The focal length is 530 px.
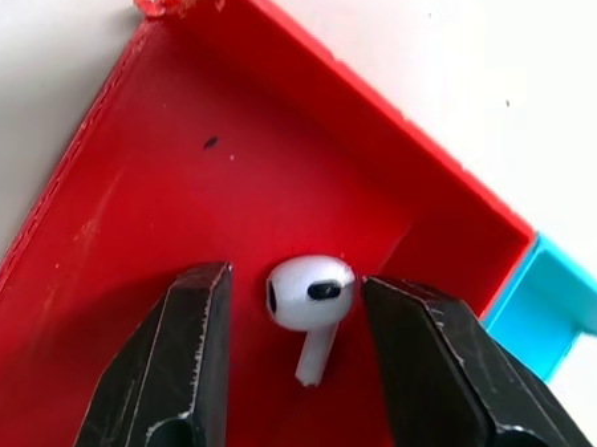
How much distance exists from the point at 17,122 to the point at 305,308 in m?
0.063

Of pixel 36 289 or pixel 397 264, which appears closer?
pixel 36 289

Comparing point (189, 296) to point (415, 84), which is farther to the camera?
point (415, 84)

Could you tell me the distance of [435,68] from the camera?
0.128 m

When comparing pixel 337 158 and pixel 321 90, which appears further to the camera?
pixel 337 158

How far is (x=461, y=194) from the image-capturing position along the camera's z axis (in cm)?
9.7

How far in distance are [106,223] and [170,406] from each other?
47mm

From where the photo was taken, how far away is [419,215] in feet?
0.385

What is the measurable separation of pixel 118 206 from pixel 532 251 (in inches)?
2.99

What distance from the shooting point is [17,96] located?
0.289 ft

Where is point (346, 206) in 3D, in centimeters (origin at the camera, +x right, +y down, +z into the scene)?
(1.0, -0.4, 11.4)

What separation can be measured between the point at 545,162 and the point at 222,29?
0.107 m

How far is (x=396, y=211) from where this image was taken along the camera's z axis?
11.8 centimetres

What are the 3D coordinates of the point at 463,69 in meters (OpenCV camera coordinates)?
(0.040, -0.037, 0.132)

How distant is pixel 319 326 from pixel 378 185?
33mm

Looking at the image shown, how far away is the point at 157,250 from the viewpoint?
100 millimetres

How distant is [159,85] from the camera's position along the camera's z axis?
0.309 feet

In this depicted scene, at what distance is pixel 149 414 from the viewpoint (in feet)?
0.190

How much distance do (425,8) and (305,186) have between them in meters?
0.051

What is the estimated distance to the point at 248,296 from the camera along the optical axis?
0.110 m

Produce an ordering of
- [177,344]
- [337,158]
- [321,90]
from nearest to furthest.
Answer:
[177,344] < [321,90] < [337,158]

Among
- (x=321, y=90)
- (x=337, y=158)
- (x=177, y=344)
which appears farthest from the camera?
(x=337, y=158)

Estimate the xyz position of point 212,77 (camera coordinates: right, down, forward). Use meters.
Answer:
(-0.016, -0.027, 0.098)
